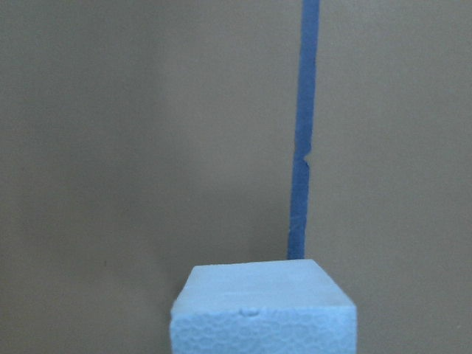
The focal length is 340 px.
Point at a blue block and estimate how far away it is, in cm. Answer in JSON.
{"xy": [277, 306], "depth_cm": 10.5}
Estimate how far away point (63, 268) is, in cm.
19.7
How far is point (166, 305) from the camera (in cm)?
19.6
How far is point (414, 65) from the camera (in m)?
0.192
